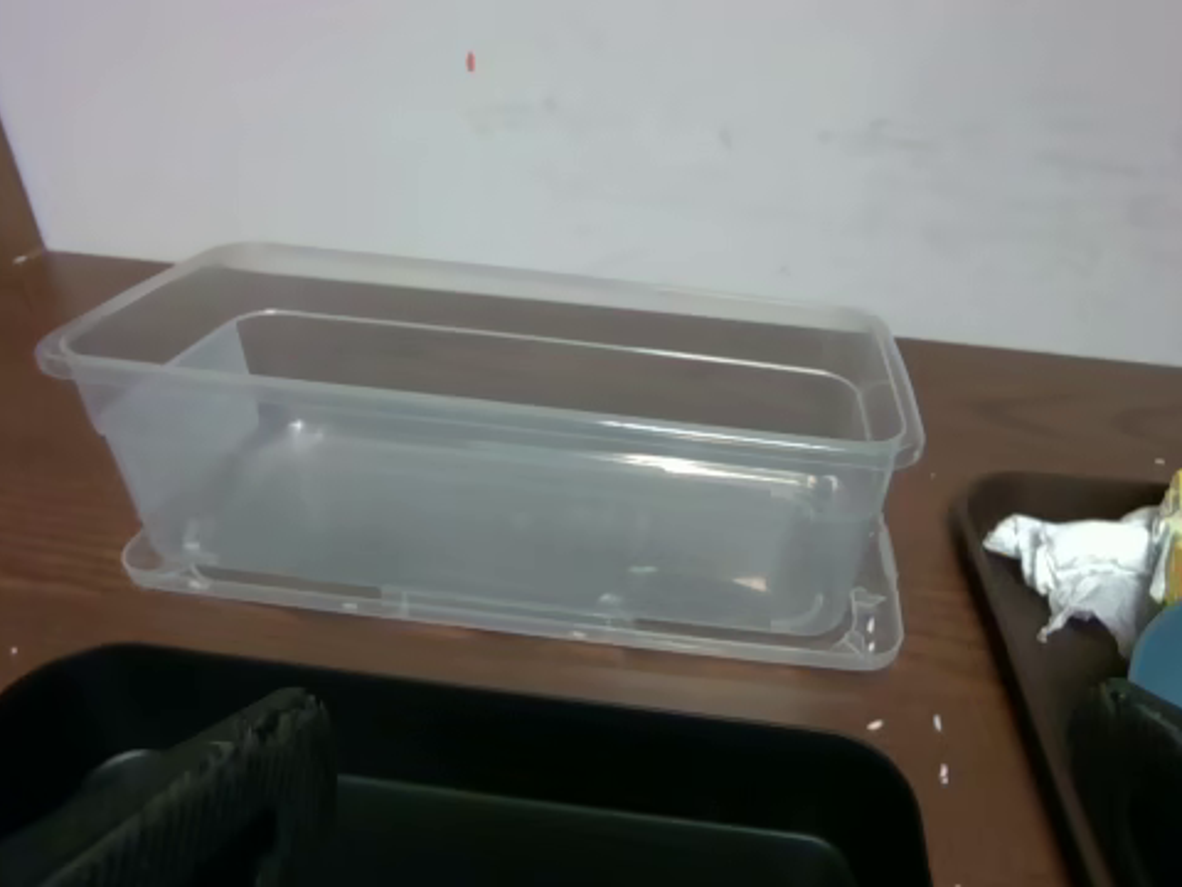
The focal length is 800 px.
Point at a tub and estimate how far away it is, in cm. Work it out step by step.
Location: (496, 444)
Edge pixels: (84, 402), (884, 493)
Span in the image = √((884 − 84)² + (493 − 402)²) = 805 px
Real span ≈ 29.5 cm
Distance = focal length × real span / span in the image = 800 × 29.5 / 805 = 29.3 cm
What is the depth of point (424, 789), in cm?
26.0
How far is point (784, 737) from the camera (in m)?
0.24
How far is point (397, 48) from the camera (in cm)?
53.5
